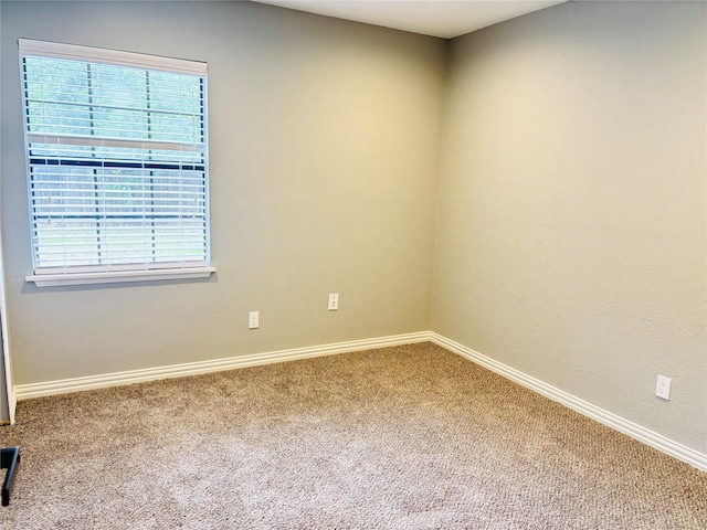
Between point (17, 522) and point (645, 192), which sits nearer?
point (17, 522)

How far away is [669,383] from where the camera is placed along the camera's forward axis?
238cm

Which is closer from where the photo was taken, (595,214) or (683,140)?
(683,140)

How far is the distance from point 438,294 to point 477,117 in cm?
137

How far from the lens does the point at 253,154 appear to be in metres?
3.09

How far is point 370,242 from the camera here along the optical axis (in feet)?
11.8

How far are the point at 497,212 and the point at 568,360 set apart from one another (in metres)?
1.05

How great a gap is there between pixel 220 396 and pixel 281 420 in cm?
46

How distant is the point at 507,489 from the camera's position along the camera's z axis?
6.73ft

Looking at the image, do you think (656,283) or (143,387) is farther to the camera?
(143,387)

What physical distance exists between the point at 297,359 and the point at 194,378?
715mm

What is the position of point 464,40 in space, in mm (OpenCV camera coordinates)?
(796, -1612, 3482)

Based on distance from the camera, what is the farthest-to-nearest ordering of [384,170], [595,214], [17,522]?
[384,170] → [595,214] → [17,522]

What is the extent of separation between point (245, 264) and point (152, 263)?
56 centimetres

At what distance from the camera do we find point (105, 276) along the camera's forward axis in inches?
110

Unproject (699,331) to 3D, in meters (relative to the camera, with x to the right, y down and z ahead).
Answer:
(1.60, 0.31, 2.25)

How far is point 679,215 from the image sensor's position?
7.52 ft

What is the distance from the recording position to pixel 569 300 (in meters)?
2.85

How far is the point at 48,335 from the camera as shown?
2719mm

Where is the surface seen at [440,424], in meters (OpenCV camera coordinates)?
(0.46, 0.86, 2.60)

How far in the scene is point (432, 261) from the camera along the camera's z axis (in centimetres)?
388

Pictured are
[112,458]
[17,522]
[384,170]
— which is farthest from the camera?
[384,170]

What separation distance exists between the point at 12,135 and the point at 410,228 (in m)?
2.54
